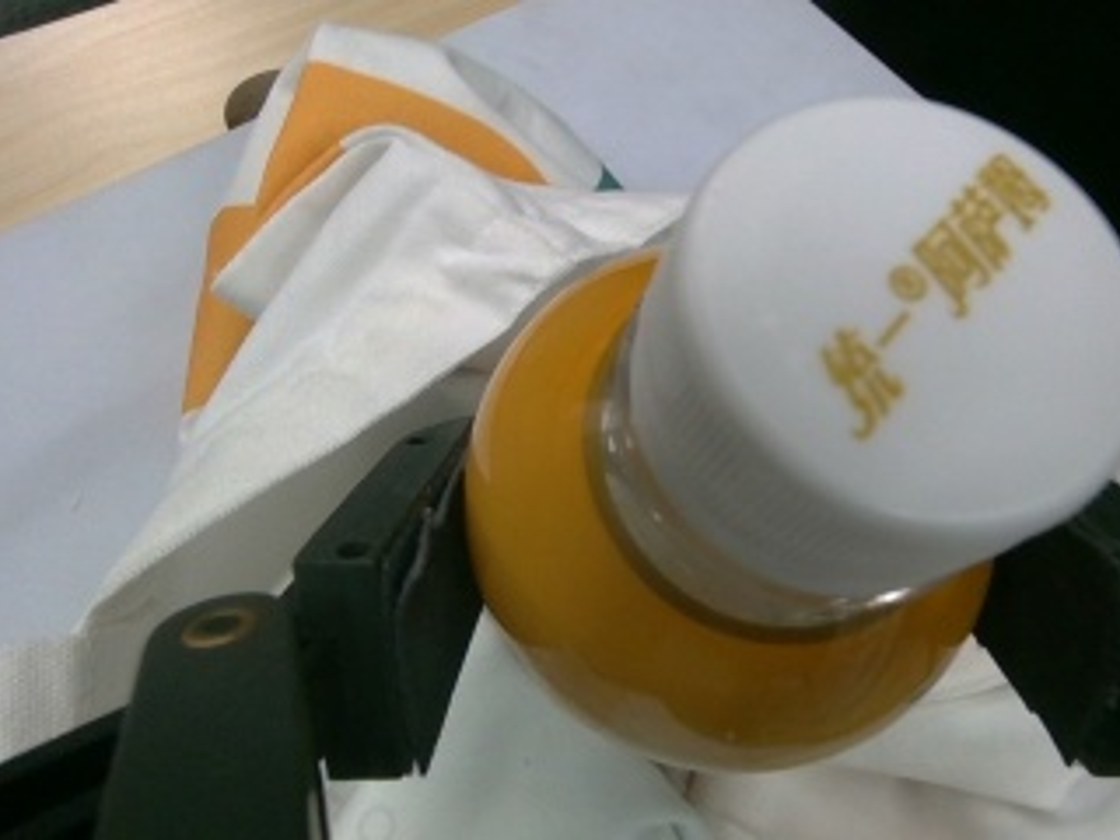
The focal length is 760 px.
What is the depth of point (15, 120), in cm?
27.9
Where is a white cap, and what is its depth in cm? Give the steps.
Position in the image: (887, 351)
Edges: (668, 246), (1113, 468)
Size in the image = √((1113 - 668)² + (468 - 246)²) = 497 px
Actual size ≈ 3.2 cm
Distance = focal length · actual size / size in the image = 760 · 3.2 / 497 = 4.9 cm
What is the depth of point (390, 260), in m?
0.165
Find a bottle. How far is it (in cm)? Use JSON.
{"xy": [810, 407], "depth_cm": 4.6}
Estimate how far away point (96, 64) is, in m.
0.297
